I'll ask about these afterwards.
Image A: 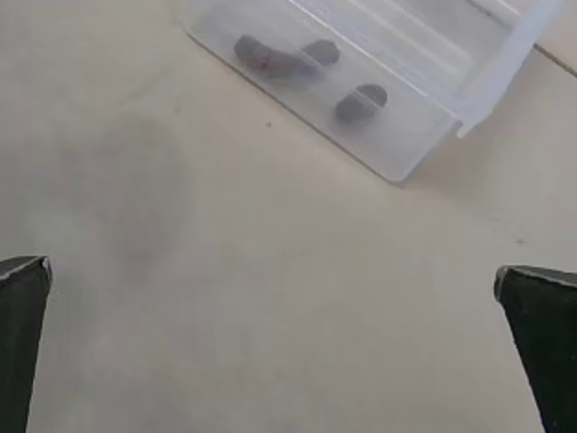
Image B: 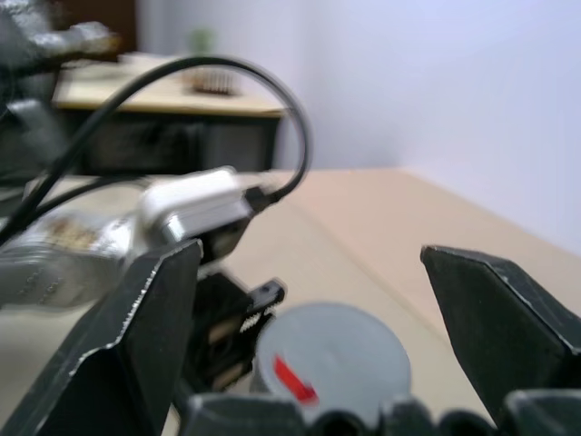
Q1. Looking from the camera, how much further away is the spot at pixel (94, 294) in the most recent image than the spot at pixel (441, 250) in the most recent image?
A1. roughly 15.0 cm

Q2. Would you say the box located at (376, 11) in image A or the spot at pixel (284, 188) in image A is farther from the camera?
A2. the box located at (376, 11) in image A

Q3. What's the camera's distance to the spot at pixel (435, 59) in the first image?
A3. roughly 28.4 cm

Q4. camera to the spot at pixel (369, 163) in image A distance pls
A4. roughly 25.0 cm

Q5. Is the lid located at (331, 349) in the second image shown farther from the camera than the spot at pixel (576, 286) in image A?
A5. yes

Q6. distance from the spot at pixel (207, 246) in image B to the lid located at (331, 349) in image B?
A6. roughly 7.4 cm

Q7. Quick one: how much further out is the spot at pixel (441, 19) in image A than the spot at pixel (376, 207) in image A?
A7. roughly 5.3 cm

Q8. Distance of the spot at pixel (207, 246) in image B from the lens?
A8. roughly 16.9 cm

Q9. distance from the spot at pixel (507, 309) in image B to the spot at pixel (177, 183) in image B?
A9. roughly 13.1 cm

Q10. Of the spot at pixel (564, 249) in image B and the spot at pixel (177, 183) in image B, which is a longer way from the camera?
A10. the spot at pixel (564, 249) in image B

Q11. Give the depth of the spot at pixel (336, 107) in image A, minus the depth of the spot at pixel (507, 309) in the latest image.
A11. 17.5 cm

